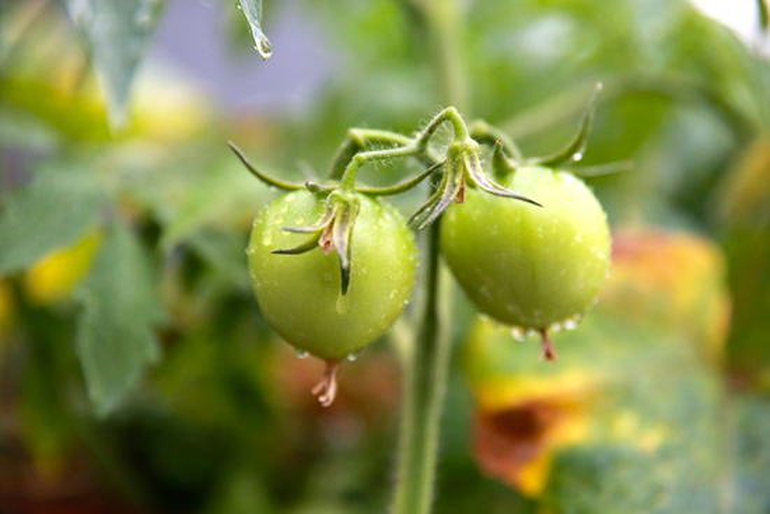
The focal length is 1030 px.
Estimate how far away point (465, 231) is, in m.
0.244
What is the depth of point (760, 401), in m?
0.341
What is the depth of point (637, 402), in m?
0.329
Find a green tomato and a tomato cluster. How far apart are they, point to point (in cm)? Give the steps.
Green tomato: at (529, 249), depth ≈ 24.2 cm
Tomato cluster: at (375, 251), depth ≈ 22.9 cm
Difference across the image ≈ 3.6 cm
Depth difference = 24.2 − 22.9 = 1.3 cm
Distance = √(difference across the image² + depth difference²) = √(3.6² + 1.3²) = 3.8 cm
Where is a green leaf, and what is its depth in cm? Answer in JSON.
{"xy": [116, 320], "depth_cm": 29.9}
